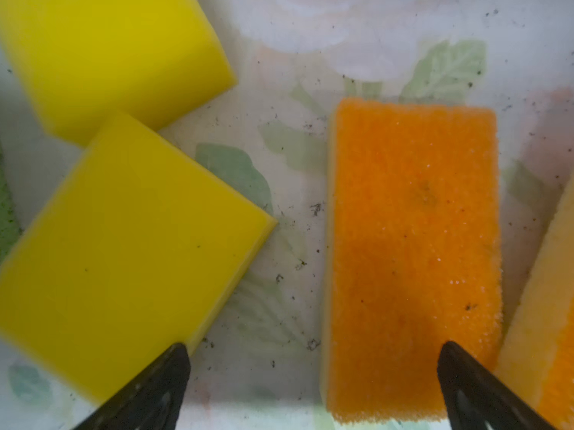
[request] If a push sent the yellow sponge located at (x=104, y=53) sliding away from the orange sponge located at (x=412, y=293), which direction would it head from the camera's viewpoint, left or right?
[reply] left
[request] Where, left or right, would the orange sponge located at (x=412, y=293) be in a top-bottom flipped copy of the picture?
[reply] right
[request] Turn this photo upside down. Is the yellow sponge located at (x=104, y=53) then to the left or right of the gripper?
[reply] right
